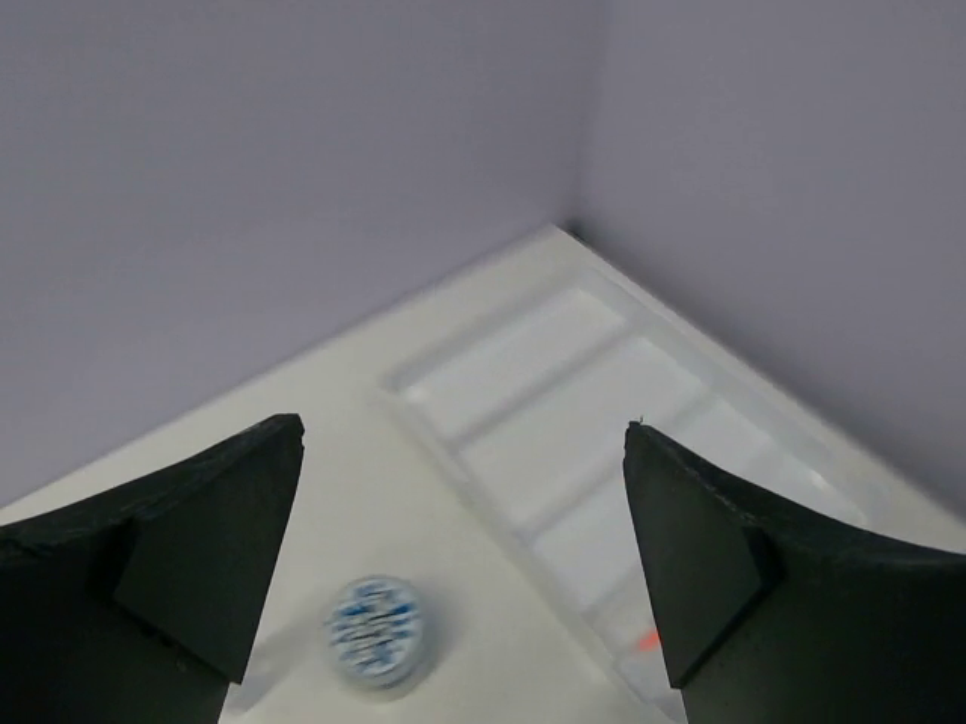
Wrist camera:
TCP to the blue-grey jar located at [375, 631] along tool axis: 22 mm
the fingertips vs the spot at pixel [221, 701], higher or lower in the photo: higher
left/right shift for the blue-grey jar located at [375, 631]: 60 mm to the left
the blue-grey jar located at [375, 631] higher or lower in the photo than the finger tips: lower
